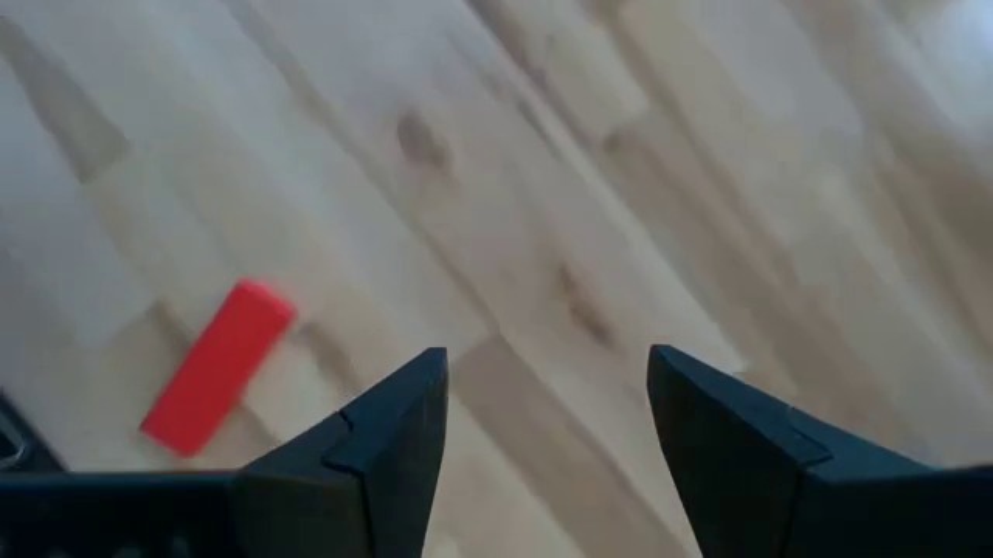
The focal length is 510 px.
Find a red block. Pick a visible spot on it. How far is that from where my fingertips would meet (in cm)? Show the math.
Where the fingertips would meet: at (555, 365), depth ≈ 10.9 cm
Red block: at (197, 400), depth ≈ 25.0 cm
Forward = object depth - fingertip depth = 25.0 - 10.9 = 14.1 cm
Right of the fingertips ≈ -16.5 cm
Down from the fingertips ≈ 4.2 cm
Total distance = √(forward² + right² + down²) = √(14.1² + (-16.5)² + 4.2²) = 22.1 cm
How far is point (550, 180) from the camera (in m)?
0.266
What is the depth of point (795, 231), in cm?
27.1
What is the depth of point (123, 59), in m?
0.257
